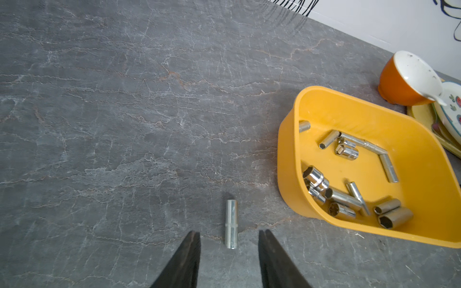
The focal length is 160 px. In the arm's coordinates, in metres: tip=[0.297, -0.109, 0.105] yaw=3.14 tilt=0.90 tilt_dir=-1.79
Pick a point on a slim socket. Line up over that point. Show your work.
Slim socket: at (231, 223)
Where the gripper would land: (206, 228)
Error right in the image ≈ 0.026 m
Error up in the image ≈ 0.004 m
Image right, in the arm's axes = (cos(yaw), sin(yaw)) = (cos(3.14), sin(3.14)) = (-1.000, 0.002)
Image up, in the arm's axes = (-sin(yaw), cos(yaw)) = (-0.002, -1.000)
Move = error right · image right + error up · image up = 0.026 · (-1.000, 0.002) + 0.004 · (-0.002, -1.000) = (-0.026, -0.004) m
New position = tip + move = (0.297, -0.109) + (-0.026, -0.004) = (0.271, -0.113) m
Length of the move = √((-0.026)² + (-0.004)²) = 0.026 m
Lined up before the move (within 0.02 m)? 0.026 ≥ 0.02, so no
